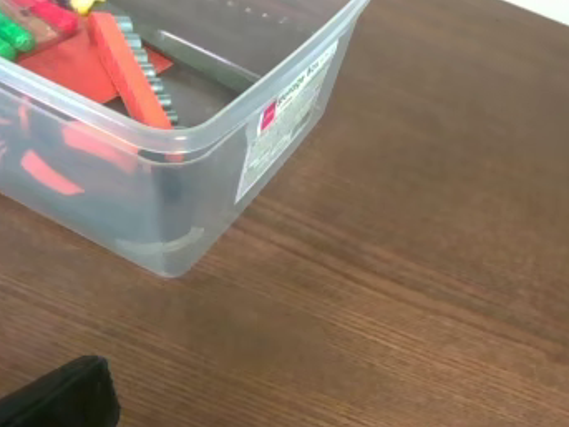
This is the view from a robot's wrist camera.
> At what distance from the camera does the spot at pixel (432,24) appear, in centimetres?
47.3
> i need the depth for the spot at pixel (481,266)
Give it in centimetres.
29.4
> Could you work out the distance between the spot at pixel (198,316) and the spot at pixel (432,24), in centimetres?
35.7
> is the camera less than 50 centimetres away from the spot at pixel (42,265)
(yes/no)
Yes.
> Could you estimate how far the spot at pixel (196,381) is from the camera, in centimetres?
23.3
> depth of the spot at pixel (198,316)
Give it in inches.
9.9
